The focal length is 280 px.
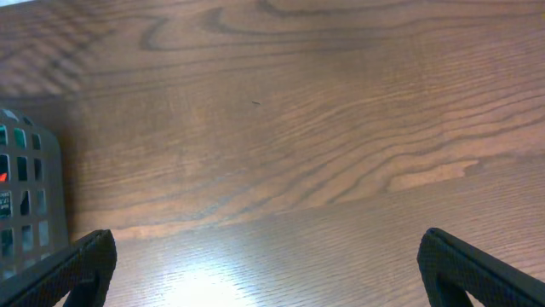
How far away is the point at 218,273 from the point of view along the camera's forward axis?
34.5cm

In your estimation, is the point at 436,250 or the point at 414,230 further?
the point at 414,230

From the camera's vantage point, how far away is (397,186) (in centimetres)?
35.0

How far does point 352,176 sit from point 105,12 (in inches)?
15.89

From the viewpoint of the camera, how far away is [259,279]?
0.344 meters

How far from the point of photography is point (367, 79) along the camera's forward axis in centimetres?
36.4

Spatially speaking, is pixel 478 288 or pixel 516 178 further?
pixel 516 178

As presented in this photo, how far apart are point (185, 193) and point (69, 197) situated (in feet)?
0.501

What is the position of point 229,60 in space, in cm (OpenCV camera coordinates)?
(-5.4, -12.2, 37.0)

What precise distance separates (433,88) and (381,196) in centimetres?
15.9

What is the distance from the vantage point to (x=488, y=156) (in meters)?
0.351

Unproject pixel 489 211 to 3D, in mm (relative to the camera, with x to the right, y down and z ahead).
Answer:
(277, 74, 345)

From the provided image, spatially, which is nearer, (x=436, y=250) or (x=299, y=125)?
(x=436, y=250)

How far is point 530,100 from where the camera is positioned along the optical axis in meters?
0.357

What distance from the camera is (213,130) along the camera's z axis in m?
0.362

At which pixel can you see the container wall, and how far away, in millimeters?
(25, 196), 284 millimeters

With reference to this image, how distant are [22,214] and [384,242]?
1.323ft

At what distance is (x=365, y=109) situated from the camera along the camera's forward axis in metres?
0.360
